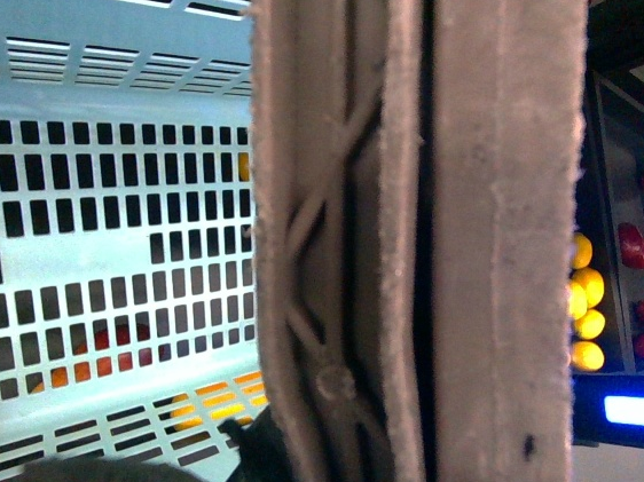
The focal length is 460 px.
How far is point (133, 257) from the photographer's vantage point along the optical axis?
0.301m

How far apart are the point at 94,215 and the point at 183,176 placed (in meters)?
0.061

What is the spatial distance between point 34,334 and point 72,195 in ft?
0.304

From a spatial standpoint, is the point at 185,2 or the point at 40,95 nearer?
the point at 185,2

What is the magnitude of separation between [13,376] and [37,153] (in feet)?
0.446

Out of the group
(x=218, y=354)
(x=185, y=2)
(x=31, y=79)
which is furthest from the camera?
(x=218, y=354)

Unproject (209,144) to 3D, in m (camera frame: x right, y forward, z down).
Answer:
(-0.078, 0.318, -0.067)

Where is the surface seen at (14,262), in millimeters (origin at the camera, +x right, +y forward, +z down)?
(-181, 266, 13)

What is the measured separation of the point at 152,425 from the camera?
11.28 inches

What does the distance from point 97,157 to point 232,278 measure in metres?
0.125

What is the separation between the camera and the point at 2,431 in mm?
274

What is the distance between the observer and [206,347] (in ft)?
1.106

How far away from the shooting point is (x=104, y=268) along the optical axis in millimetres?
292

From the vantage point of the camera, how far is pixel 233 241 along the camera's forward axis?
0.340m

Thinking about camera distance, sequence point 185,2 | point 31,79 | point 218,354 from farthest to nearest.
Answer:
point 218,354, point 31,79, point 185,2

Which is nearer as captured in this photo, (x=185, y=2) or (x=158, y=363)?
(x=185, y=2)

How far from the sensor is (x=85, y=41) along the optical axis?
196mm

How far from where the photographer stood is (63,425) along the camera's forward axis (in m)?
0.286

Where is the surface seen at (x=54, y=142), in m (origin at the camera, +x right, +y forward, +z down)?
(-0.162, 0.276, -0.060)

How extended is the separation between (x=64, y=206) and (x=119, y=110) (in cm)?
6.8

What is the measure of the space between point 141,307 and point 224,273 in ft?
0.207

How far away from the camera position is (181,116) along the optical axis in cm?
29.9
